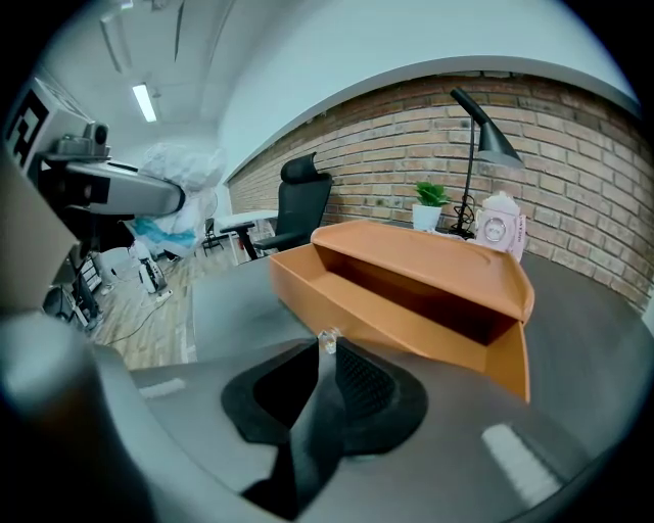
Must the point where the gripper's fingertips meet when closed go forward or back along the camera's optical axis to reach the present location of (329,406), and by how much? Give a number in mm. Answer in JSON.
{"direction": "back", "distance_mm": 20}

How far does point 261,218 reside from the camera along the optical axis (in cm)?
119.8

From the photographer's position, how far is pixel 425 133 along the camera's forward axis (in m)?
0.484

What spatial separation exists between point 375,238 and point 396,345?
14.9 centimetres

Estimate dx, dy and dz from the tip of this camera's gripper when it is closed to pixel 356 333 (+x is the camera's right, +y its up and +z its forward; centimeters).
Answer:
(3.0, -0.1, 0.3)

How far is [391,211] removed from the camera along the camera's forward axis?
0.740 meters

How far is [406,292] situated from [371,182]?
0.762 meters

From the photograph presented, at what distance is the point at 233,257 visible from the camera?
251.5 centimetres

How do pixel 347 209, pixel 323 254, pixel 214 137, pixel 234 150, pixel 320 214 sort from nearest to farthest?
pixel 323 254, pixel 320 214, pixel 347 209, pixel 234 150, pixel 214 137

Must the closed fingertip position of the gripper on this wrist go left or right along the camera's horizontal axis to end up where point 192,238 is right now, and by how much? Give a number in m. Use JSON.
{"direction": "left", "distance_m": 0.097}

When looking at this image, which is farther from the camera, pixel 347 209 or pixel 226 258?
pixel 226 258

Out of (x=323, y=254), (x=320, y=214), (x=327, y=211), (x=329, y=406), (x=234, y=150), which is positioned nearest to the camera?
(x=329, y=406)

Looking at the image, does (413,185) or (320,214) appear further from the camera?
(320,214)

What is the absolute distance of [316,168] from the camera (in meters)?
1.027

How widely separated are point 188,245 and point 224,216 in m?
4.417

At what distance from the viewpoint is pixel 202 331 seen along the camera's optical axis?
0.485 feet

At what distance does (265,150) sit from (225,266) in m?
1.765

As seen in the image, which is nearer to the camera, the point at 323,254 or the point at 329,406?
the point at 329,406

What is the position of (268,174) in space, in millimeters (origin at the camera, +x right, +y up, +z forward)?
(-660, 1004, 1582)

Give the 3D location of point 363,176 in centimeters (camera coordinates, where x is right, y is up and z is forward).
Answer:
(20.9, 47.7, 78.8)

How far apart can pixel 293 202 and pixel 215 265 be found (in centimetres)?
210.5

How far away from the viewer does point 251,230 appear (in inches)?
48.48

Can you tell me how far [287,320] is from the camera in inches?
6.80

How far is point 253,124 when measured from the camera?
1248 mm

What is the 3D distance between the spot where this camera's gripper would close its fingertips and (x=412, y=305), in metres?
0.116

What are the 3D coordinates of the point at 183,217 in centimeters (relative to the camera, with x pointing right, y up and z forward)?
(-11.6, 3.6, 9.8)

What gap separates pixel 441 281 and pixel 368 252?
0.256ft
